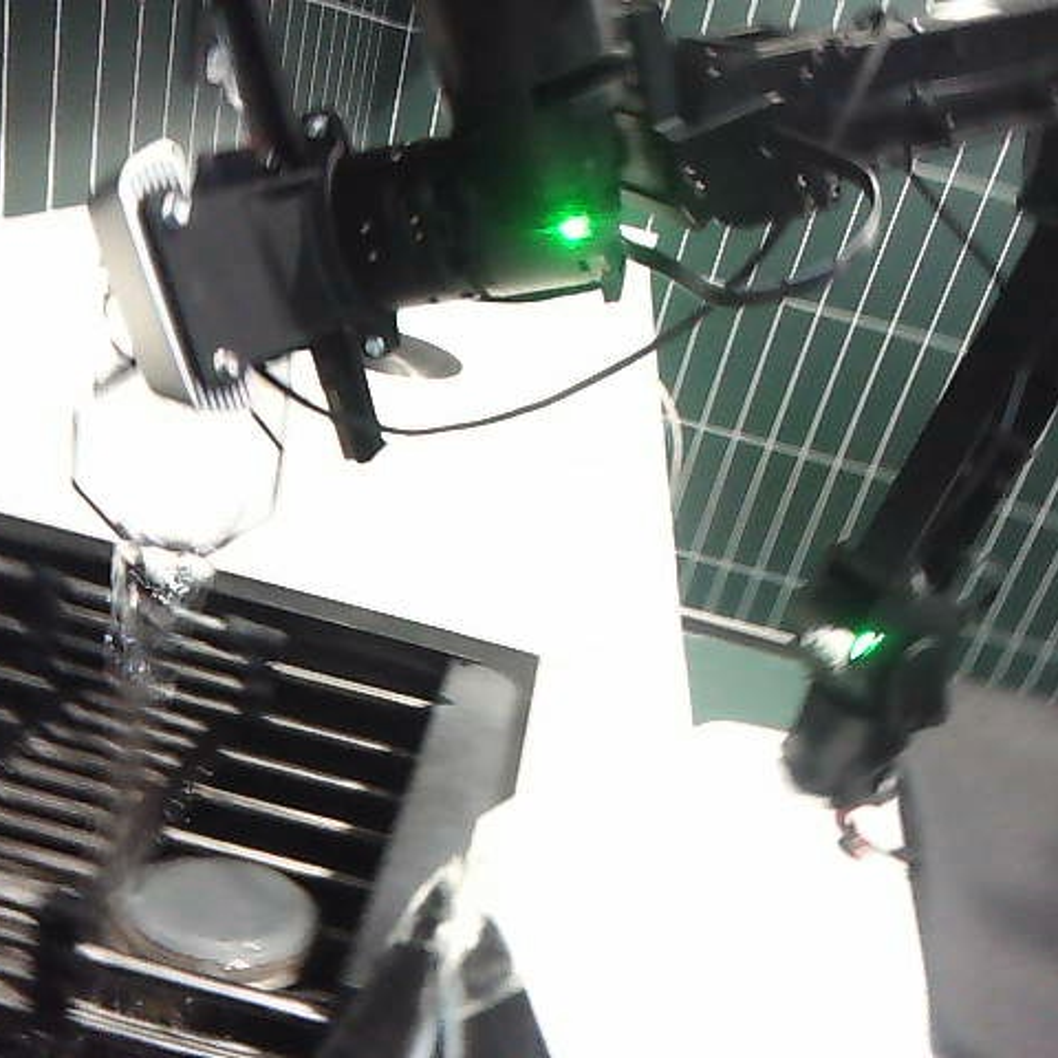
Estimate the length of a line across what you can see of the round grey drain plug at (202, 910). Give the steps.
Actual size ~ 8.1 cm
Endpoints: (119, 888), (313, 941)
Apparent size = sqrt((313 - 119)**2 + (941 - 888)**2) = 201 px
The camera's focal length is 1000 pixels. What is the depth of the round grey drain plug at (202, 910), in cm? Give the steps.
Depth = focal length * actual size / apparent size = 1000 * 8.1 / 201 = 40.3 cm
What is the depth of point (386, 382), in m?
0.923
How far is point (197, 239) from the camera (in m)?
0.292
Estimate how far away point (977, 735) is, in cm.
66.7
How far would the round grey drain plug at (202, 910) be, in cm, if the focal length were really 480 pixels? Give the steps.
Depth = focal length * actual size / apparent size = 480 * 8.1 / 201 = 19.3 cm
